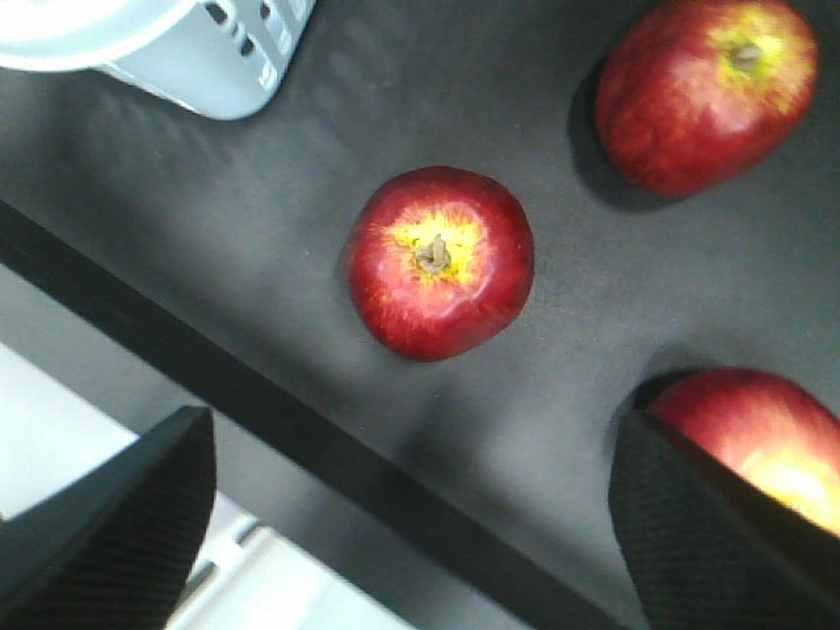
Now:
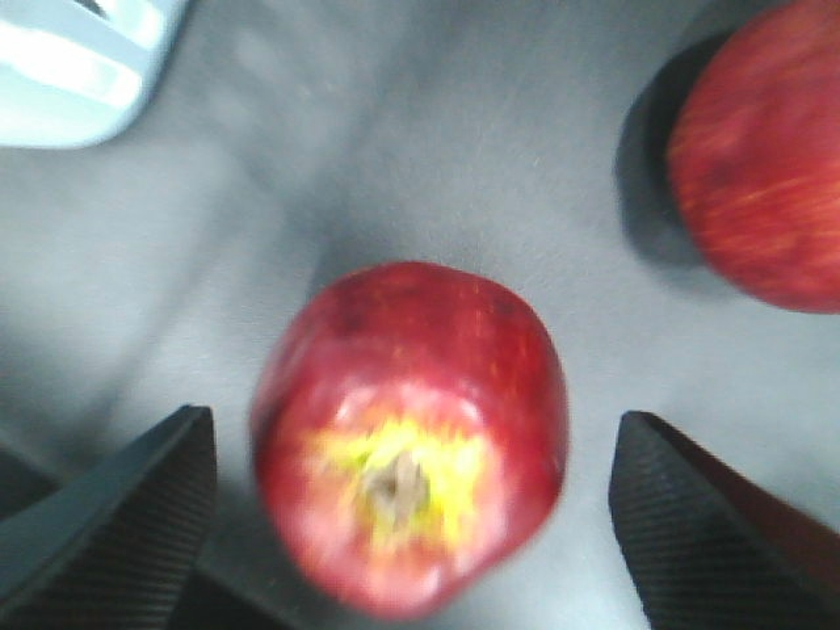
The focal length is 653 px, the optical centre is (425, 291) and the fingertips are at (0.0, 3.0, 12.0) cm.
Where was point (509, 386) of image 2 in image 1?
[493, 202]
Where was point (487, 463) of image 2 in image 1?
[481, 235]
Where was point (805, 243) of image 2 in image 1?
[658, 132]
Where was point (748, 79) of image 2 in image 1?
[626, 50]
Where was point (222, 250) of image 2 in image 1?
[321, 185]
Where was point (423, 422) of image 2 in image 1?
[446, 216]
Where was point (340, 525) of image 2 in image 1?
[402, 272]
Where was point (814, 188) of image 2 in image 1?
[656, 97]
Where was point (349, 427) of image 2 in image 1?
[407, 223]
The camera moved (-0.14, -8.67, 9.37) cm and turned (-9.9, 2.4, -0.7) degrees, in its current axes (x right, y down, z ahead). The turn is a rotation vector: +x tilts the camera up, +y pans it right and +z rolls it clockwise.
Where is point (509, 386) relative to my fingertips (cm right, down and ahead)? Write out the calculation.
Match in image 1: (493, 202)
Lens distortion: small
Without the rotation = (493, 202) rotated by (9.9, -2.4, 0.7) degrees = (469, 84)
Parallax in y = 84 − 386 = -302 px
Pixels from centre = 84 − 291 = -207 px
Depth = (focal length × move down − pixels from centre × move ahead) / parallax = (653 × (-8.67) − (-207) × 9.37) / (-302) = (-5661.51 − (-1939.59)) / (-302) = -3721.92 / (-302) = 12.3 cm
Right of the camera = (x − centre x) × depth / focal length = (509 − 425) × 12.3 / 653 = 1.6 cm
Down from the camera = (y − centre y) × depth / focal length = (386 − 291) × 12.3 / 653 = 1.8 cm
Offset = (right, down, depth) − fingertips = (1.6, 1.8, 12.3) − (0.0, 3.0, 12.0) = (1.6, -1.2, 0.3) cm
Between the fingers? maybe
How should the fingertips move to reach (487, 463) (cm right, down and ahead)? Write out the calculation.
Match in image 1: (481, 235)
Lens distortion: small
Without the rotation = (481, 235) rotated by (9.9, -2.4, 0.7) degrees = (456, 119)
Parallax in y = 119 − 463 = -344 px
Pixels from centre = 119 − 291 = -172 px
Depth = (focal length × move down − pixels from centre × move ahead) / parallax = (653 × (-8.67) − (-172) × 9.37) / (-344) = (-5661.51 − (-1611.64)) / (-344) = -4049.87 / (-344) = 11.8 cm
Right of the camera = (x − centre x) × depth / focal length = (487 − 425) × 11.8 / 653 = 1.1 cm
Down from the camera = (y − centre y) × depth / focal length = (463 − 291) × 11.8 / 653 = 3.1 cm
Offset = (right, down, depth) − fingertips = (1.1, 3.1, 11.8) − (0.0, 3.0, 12.0) = (1.1, 0.1, -0.2) cm
Between the fingers? yes
